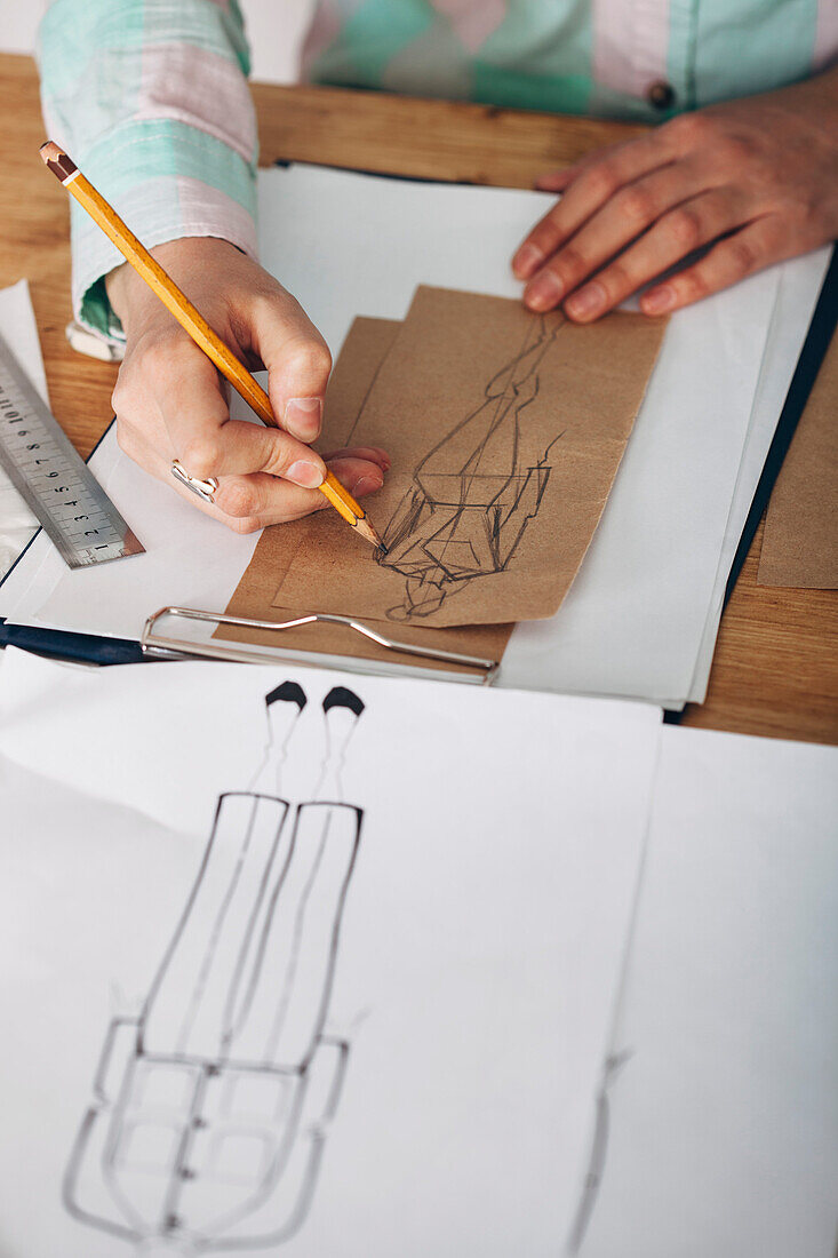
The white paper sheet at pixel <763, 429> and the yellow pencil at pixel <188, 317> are 200 mm apart.
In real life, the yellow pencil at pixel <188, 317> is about 158 mm long.
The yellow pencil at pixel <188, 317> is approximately 6 mm in width.
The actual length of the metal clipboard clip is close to 108 mm.
